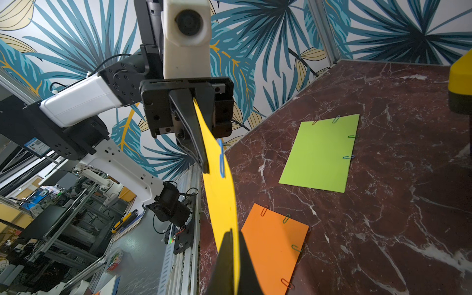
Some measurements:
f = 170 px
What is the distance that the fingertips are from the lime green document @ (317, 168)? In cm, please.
35.6
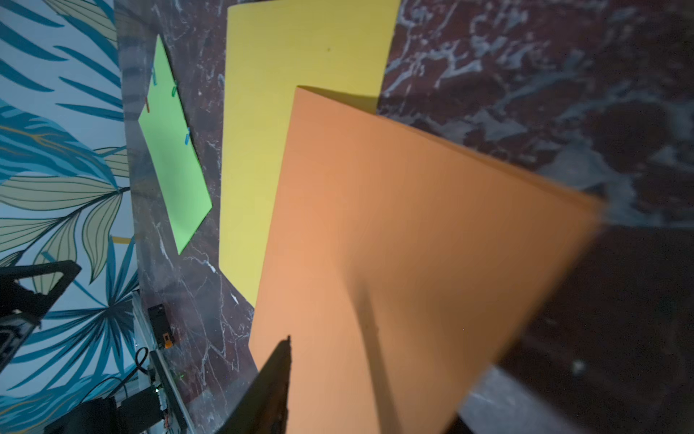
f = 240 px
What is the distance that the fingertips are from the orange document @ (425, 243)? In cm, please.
5.3
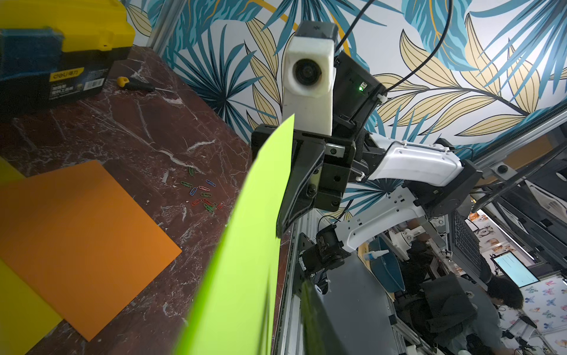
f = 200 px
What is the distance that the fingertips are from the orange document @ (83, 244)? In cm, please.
33.1
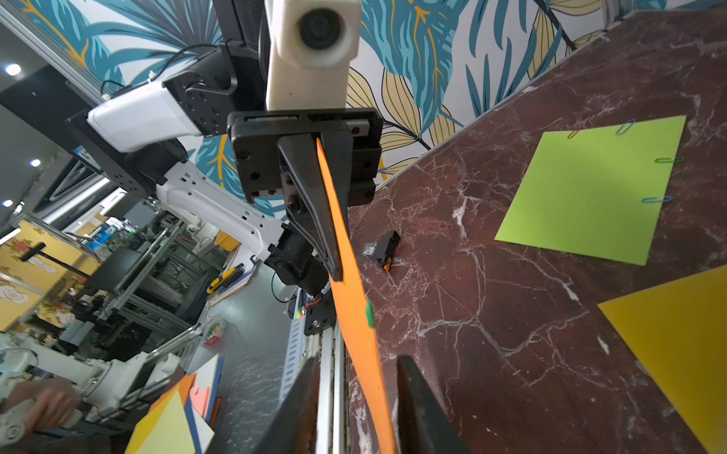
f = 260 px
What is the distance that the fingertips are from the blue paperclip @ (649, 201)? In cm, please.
38.3
